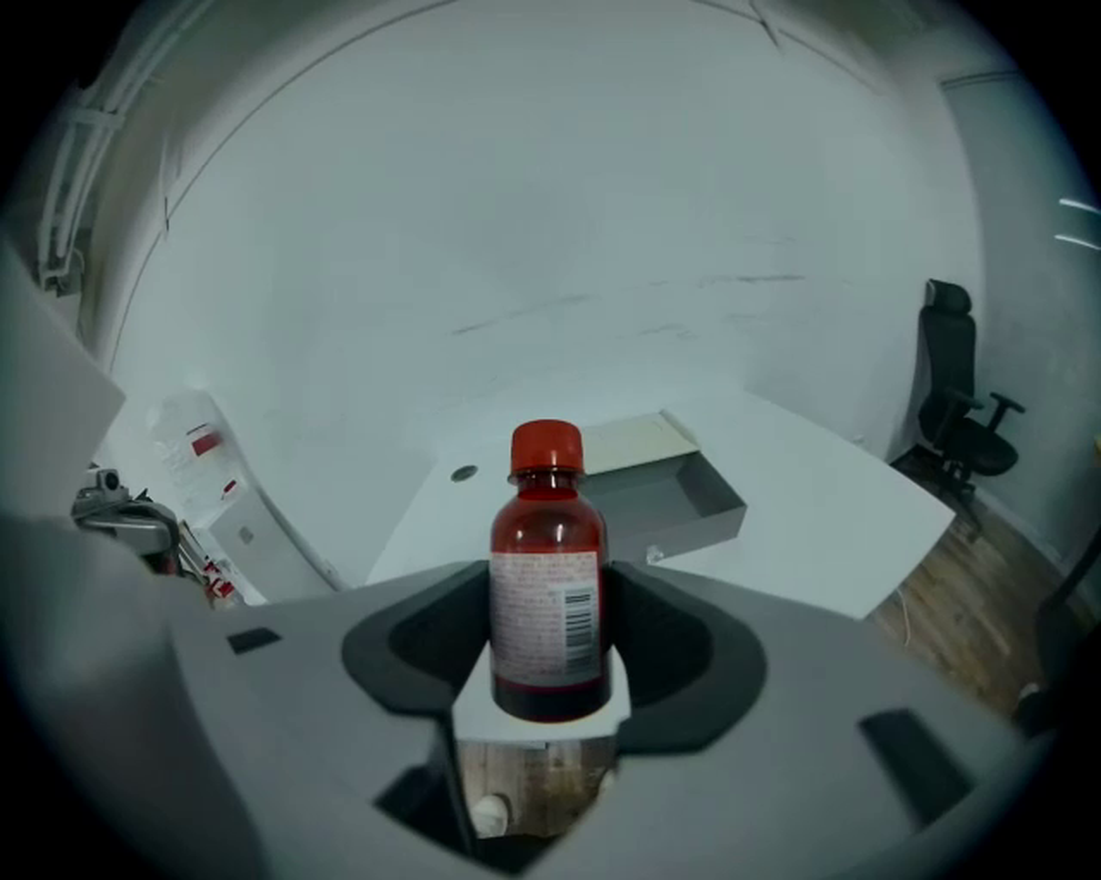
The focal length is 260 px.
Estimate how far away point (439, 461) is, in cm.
64.6
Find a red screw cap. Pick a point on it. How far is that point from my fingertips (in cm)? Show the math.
Where the fingertips would meet: pixel (536, 559), depth ≈ 10.7 cm
Red screw cap: pixel (547, 449), depth ≈ 9.5 cm
Ahead = object depth − fingertip depth = 9.5 − 10.7 = -1.2 cm
Right of the fingertips ≈ 0.5 cm
Down from the fingertips ≈ -4.9 cm
Straight-line distance = √(ahead² + right² + down²) = √((-1.2)² + 0.5² + (-4.9)²) = 5.1 cm
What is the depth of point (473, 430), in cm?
62.5
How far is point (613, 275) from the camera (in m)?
0.482
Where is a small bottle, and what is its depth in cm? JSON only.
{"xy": [547, 592], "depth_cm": 7.3}
